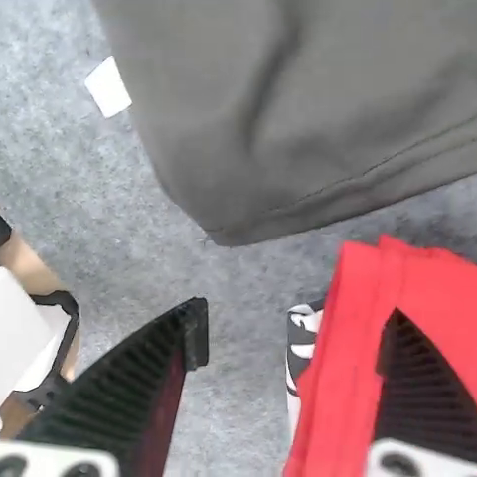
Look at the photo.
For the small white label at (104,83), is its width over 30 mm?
nope
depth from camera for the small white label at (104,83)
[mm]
173 mm
